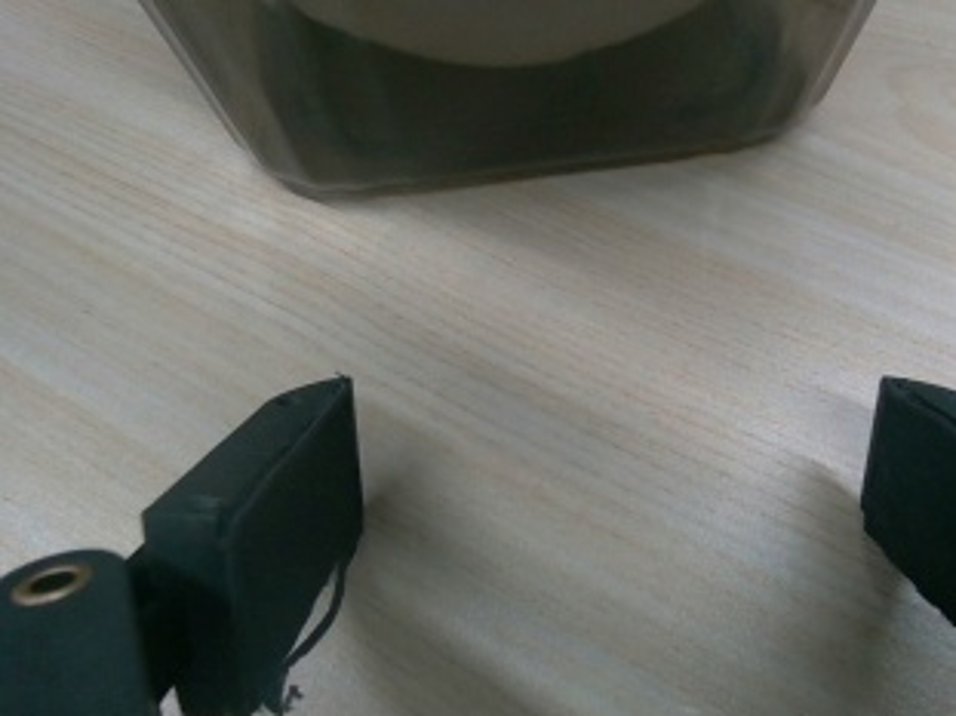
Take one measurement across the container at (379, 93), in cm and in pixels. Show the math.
True span ~ 11.3 cm
Opposite edges: (210, 98), (816, 98)
Span in pixels = 816 - 210 = 606 px
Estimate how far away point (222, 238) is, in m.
0.13
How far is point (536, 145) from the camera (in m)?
0.13
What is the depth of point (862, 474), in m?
0.11
